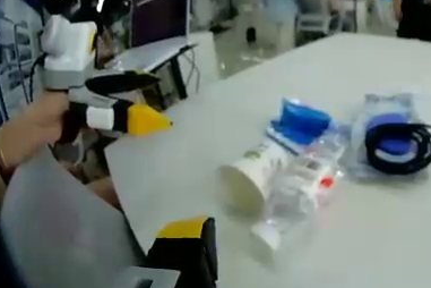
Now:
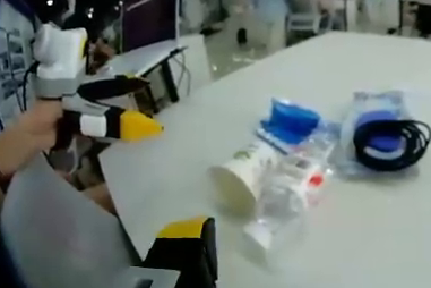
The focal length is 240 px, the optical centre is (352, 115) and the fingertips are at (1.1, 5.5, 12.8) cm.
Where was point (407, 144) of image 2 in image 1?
[418, 148]
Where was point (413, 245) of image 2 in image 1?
[421, 248]
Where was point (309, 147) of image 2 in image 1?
[320, 149]
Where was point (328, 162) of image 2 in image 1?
[339, 164]
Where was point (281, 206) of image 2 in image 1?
[291, 207]
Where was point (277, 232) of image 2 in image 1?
[286, 233]
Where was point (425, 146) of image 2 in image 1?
out of view
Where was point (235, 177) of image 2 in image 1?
[245, 177]
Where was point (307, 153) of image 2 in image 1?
[317, 154]
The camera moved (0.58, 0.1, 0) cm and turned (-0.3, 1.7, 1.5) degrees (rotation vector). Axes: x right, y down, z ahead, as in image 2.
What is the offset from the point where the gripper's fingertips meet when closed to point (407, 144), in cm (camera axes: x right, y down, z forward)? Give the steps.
Match in image 1: (418, 148)
Lens distortion: small
Without the rotation = (418, 148) rotated by (0.3, -1.7, -1.5) degrees = (411, 145)
Shift in x = 411 - 407 = 4 px, too small to triangulate
Depth ≈ 34.2 cm
Right of the camera ≈ 8.1 cm
Down from the camera ≈ 4.3 cm
From the fingertips = (right, down, depth) - fingertips = (8.1, 4.3, 34.2) - (1.1, 5.5, 12.8) = (7.0, -1.2, 21.4) cm
If I closed now, would that point be between the fingertips? no
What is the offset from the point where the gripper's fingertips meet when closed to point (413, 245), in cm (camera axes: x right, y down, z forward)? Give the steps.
Match in image 1: (421, 248)
Lens distortion: too large to triangulate
Depth ≈ 22.1 cm
Right of the camera ≈ 6.5 cm
Down from the camera ≈ 13.7 cm
From the fingertips = (right, down, depth) - fingertips = (6.5, 13.7, 22.1) - (1.1, 5.5, 12.8) = (5.4, 8.2, 9.3) cm
If I closed now, would that point be between the fingertips? no
